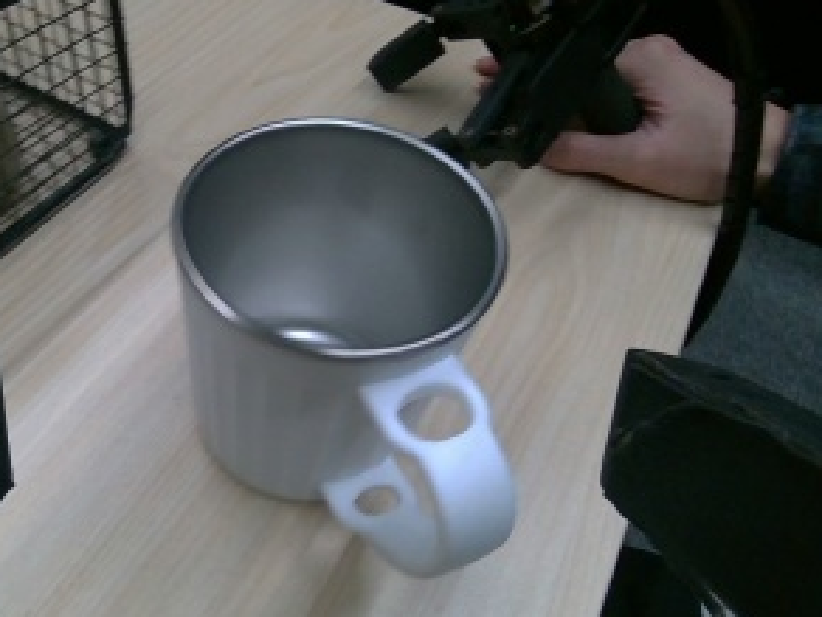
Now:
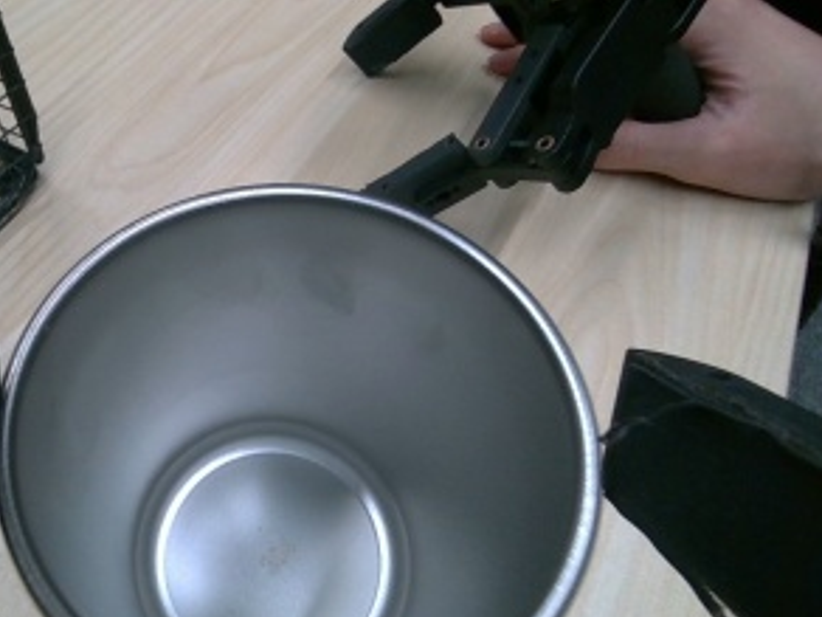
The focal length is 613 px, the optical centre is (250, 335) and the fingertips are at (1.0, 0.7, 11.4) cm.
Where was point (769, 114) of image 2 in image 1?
[685, 132]
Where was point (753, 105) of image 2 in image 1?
[673, 125]
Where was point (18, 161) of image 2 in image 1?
[111, 134]
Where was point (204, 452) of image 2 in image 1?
[261, 327]
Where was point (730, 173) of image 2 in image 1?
[656, 175]
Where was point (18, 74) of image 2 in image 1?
[129, 63]
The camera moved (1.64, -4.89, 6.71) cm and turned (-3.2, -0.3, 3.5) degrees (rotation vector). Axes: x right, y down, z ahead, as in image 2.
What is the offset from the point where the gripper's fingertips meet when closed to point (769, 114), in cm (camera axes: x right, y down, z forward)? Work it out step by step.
Same point in image 1: (685, 132)
Lens distortion: small
Without the rotation = (685, 132) rotated by (3.2, 0.3, -3.5) degrees = (685, 65)
Disparity in x = 685 - 769 = -84 px
Pixels from centre = 685 - 250 = 435 px
Depth = (focal length × move right - pixels from centre × move ahead) / disparity = (613 × 1.64 - 435 × 6.71) / (-84) = (1005.32 - 2918.85) / (-84) = -1913.53 / (-84) = 22.8 cm
Right of the camera ≈ 19.5 cm
Down from the camera ≈ -8.3 cm
Offset = (right, down, depth) - fingertips = (19.5, -8.3, 22.8) - (1.0, 0.7, 11.4) = (18.5, -9.0, 11.4) cm
Between the fingers? no
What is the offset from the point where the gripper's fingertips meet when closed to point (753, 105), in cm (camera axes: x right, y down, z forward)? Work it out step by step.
Same point in image 1: (673, 125)
Lens distortion: small
Without the rotation = (673, 125) rotated by (3.2, 0.3, -3.5) degrees = (672, 59)
Disparity in x = 672 - 753 = -81 px
Pixels from centre = 672 - 250 = 422 px
Depth = (focal length × move right - pixels from centre × move ahead) / disparity = (613 × 1.64 - 422 × 6.71) / (-81) = (1005.32 - 2831.62) / (-81) = -1826.3 / (-81) = 22.5 cm
Right of the camera = (x - centre x) × depth / focal length = (753 - 250) × 22.5 / 613 = 18.5 cm
Down from the camera = (y - centre y) × depth / focal length = (105 - 335) × 22.5 / 613 = -8.4 cm
Offset = (right, down, depth) - fingertips = (18.5, -8.4, 22.5) - (1.0, 0.7, 11.4) = (17.5, -9.1, 11.1) cm
Between the fingers? no
